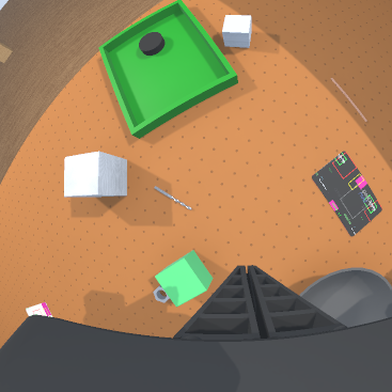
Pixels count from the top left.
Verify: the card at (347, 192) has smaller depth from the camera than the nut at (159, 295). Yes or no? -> Yes.
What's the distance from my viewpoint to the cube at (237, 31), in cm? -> 22.1 centimetres.
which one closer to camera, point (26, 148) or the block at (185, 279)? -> The block at (185, 279).
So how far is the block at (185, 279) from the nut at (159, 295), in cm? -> 6.9 centimetres.
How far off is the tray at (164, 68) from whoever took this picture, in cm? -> 27.1 centimetres.
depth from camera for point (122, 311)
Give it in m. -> 0.284 metres.
